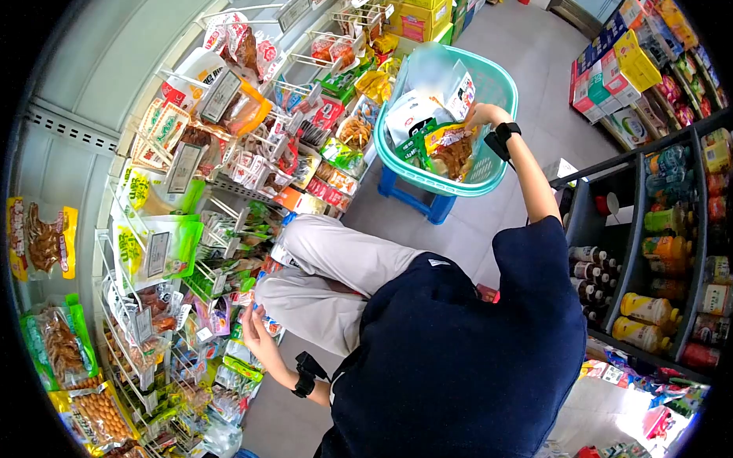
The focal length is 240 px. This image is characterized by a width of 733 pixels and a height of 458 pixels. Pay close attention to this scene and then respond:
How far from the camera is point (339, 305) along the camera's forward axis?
616mm

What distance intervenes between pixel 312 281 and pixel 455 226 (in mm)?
779

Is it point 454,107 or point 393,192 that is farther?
point 393,192

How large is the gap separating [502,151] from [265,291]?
656 millimetres

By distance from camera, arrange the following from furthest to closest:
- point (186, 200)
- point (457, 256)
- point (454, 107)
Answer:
point (457, 256)
point (454, 107)
point (186, 200)

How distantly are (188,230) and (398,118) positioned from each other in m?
0.557

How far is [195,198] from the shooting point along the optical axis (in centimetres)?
47.0

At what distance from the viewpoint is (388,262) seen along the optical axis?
0.588m

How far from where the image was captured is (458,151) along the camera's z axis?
63.5 cm

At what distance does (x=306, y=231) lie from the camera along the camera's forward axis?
62.0 cm

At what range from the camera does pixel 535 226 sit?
1.055ft

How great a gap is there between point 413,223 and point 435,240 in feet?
0.442

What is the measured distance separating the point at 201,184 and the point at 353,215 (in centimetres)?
76.5

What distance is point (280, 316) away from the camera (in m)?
0.582

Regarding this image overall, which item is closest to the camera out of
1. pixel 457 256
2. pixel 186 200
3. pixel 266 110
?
pixel 186 200

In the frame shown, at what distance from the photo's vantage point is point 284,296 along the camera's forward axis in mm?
591

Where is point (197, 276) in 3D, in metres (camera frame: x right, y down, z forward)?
(-0.528, 0.149, 0.611)

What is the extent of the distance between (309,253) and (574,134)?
5.591ft

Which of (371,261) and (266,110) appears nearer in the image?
(266,110)

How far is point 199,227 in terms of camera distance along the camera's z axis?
0.479 metres

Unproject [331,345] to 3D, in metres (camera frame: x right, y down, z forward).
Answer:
(-0.094, 0.304, 0.580)

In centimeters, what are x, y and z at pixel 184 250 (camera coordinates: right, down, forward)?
(-43.5, 5.4, 45.5)

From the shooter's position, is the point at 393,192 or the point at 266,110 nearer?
the point at 266,110
